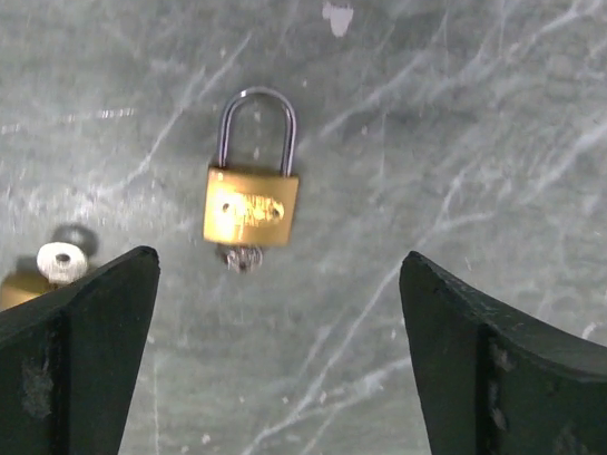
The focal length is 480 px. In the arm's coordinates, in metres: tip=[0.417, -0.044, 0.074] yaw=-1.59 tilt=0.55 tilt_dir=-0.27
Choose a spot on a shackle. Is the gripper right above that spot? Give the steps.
Shackle: pixel (257, 90)
Spot straight below the gripper: (264, 201)
Offset right in the image ≈ -0.001 m
Offset up in the image ≈ 0.043 m
Image right, in the arm's axes = (cos(yaw), sin(yaw)) = (cos(-1.59), sin(-1.59)) = (-0.019, -1.000)
Image up, in the arm's axes = (-sin(yaw), cos(yaw)) = (1.000, -0.019)
Move = offset right × image right + offset up × image up = -0.001 × (-0.019, -1.000) + 0.043 × (1.000, -0.019) = (0.043, 0.000) m
Target = tip + move = (0.417, -0.044) + (0.043, 0.000) = (0.460, -0.044) m
Distance to move = √(0.043² + 0.000²) = 0.043 m
Lined up (within 0.02 m)? 0.043 ≥ 0.02, so no
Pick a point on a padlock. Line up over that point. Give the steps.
Padlock: pixel (251, 194)
Spot straight below the gripper: (264, 201)
Offset right in the image ≈ -0.005 m
Offset up in the image ≈ 0.004 m
Image right, in the arm's axes = (cos(yaw), sin(yaw)) = (cos(-1.59), sin(-1.59)) = (-0.019, -1.000)
Image up, in the arm's axes = (-sin(yaw), cos(yaw)) = (1.000, -0.019)
Move = offset right × image right + offset up × image up = -0.005 × (-0.019, -1.000) + 0.004 × (1.000, -0.019) = (0.004, 0.005) m
Target = tip + move = (0.417, -0.044) + (0.004, 0.005) = (0.421, -0.039) m
Distance to move = √(0.004² + 0.005²) = 0.006 m
Lined up before moving (within 0.02 m)? 0.006 < 0.02, so yes
